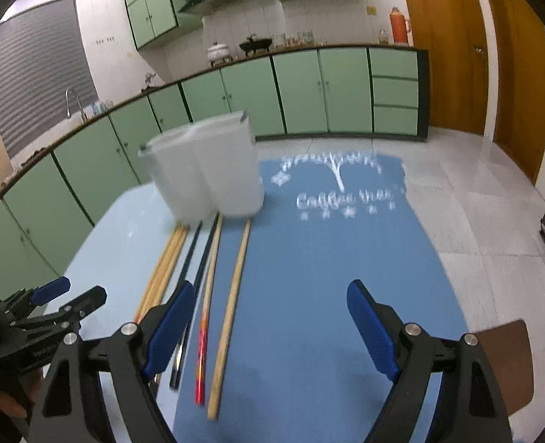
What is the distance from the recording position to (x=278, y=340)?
0.550 ft

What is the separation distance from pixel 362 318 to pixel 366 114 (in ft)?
5.89

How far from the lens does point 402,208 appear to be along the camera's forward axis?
0.26 m

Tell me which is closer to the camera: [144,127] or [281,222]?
[281,222]

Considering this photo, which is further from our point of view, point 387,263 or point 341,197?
point 341,197

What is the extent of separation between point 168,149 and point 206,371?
0.24 metres

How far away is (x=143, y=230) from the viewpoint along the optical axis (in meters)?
0.33

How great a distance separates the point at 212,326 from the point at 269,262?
0.09 meters

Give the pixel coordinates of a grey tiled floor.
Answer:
(492, 189)

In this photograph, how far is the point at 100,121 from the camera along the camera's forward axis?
1.08m

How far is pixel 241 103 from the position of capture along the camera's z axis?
1764mm

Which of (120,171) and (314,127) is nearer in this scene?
(120,171)

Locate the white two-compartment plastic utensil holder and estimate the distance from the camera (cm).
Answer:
(211,175), 26.8 cm

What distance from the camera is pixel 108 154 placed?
120.8 cm

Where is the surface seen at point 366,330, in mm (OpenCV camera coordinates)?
(40, 47, 84)

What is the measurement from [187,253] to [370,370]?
0.24 metres

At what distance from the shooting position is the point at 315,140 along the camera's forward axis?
5.780ft

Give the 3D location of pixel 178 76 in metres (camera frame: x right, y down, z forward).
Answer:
(-1.147, -1.774, 2.187)

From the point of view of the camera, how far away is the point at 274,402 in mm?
128
